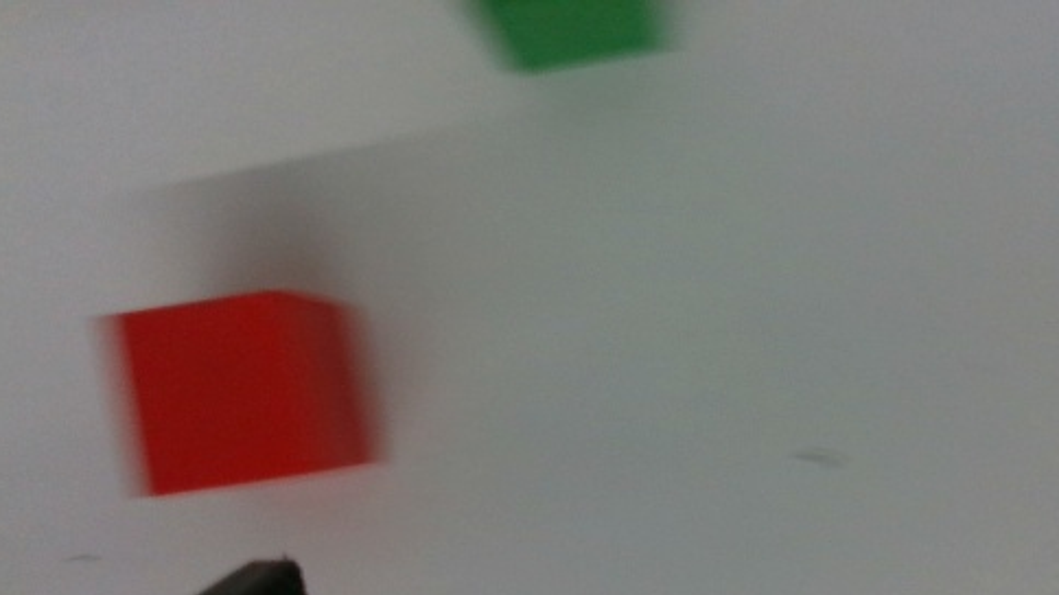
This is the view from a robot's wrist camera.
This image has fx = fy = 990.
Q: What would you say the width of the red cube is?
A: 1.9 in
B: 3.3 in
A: A
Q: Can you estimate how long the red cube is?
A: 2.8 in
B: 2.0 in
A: A
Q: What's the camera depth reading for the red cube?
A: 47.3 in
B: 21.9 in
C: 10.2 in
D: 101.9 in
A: C
